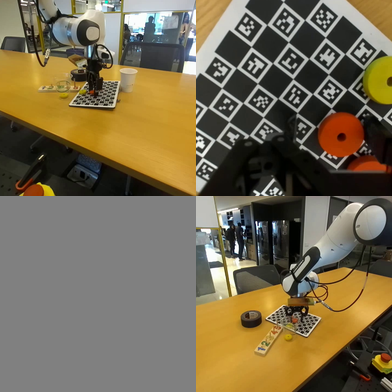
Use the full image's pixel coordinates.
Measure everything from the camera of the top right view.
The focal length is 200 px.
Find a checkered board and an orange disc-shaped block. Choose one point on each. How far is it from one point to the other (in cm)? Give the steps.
Checkered board: at (275, 79), depth ≈ 15.7 cm
Orange disc-shaped block: at (333, 131), depth ≈ 15.8 cm
Gap in the image plane ≈ 6.2 cm
Depth gap = 15.8 - 15.7 = 0.1 cm
Total distance = √(gap in the image plane² + depth gap²) = √(6.2² + 0.1²) = 6.2 cm
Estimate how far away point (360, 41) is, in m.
0.153
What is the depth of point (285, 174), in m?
0.120
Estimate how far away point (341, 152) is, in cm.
16.2
